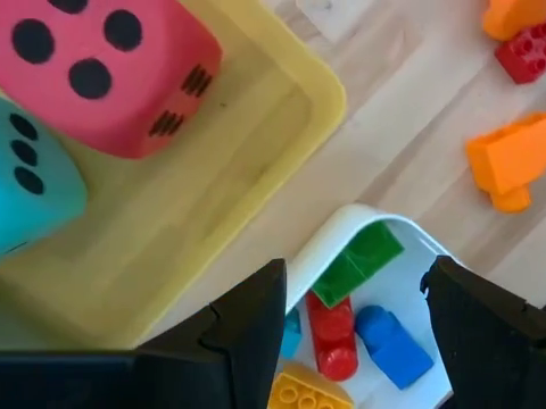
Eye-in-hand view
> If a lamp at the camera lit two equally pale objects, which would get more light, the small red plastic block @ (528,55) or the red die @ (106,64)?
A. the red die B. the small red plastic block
A
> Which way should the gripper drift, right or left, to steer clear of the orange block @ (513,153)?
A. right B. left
B
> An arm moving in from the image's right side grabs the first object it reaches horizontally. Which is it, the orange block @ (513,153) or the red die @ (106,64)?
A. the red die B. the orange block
B
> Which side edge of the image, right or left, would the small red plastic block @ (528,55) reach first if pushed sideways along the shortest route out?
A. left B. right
B
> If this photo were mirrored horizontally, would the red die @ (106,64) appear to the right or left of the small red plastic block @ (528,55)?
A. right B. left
A
